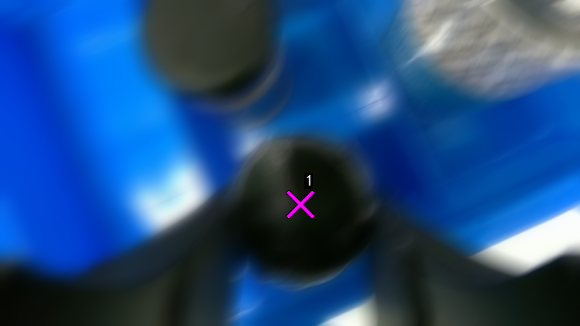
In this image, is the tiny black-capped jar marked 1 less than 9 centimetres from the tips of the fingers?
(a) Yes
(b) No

a

